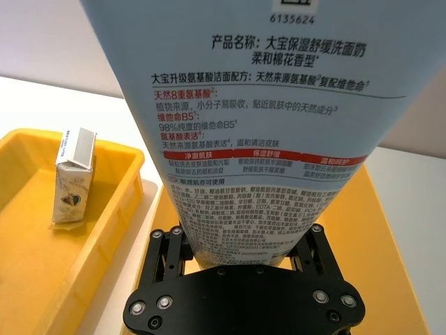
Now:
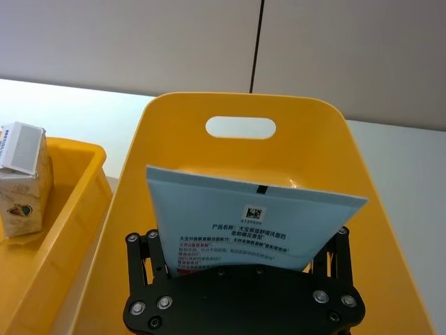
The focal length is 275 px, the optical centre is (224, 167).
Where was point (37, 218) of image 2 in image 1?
[82, 208]
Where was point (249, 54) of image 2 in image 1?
hidden
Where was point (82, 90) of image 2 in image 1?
[118, 100]
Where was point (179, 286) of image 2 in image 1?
on the gripper
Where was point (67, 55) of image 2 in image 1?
[109, 69]
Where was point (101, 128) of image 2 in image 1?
[134, 134]
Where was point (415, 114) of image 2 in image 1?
[420, 142]
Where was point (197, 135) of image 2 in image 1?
hidden
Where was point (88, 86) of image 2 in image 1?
[123, 97]
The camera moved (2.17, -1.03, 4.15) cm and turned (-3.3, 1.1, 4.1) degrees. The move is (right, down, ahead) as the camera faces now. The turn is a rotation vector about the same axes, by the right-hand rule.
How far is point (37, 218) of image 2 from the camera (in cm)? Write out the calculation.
In image 1: (82, 208)
Lens distortion: small
With the camera's turn undone = (82, 208) rotated by (3.3, -1.1, -4.1) degrees = (79, 202)
Parallax in x = 79 − 37 = 42 px
Pixels from centre = 79 − 224 = -145 px
Depth = (focal length × move right − pixels from centre × move ahead) ÷ parallax = (275 × 2.17 − (-145) × 4.15) ÷ 42 = (596.75 − (-601.75)) ÷ 42 = 1198.5 ÷ 42 = 28.5 cm
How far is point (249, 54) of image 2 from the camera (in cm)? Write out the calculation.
In image 1: hidden, so can't triangulate
Depth by eye ≈ 39.6 cm
